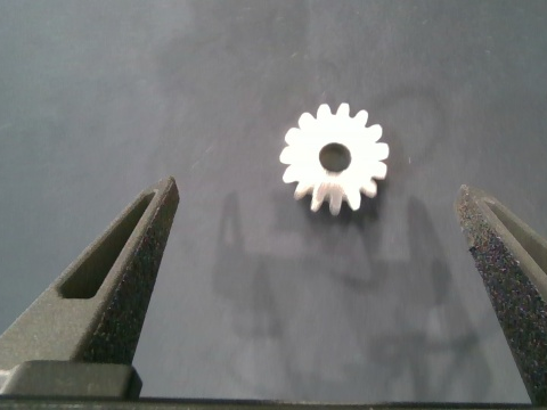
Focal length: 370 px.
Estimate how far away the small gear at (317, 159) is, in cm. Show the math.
Actual size ≈ 4.8 cm
Edge pixels: (280, 159), (383, 159)
Size in the image = 383 − 280 = 103 px
Depth = focal length × actual size / size in the image = 370 × 4.8 / 103 = 17.2 cm
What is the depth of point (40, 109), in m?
0.216
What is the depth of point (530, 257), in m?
0.090
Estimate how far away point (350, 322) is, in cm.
20.9
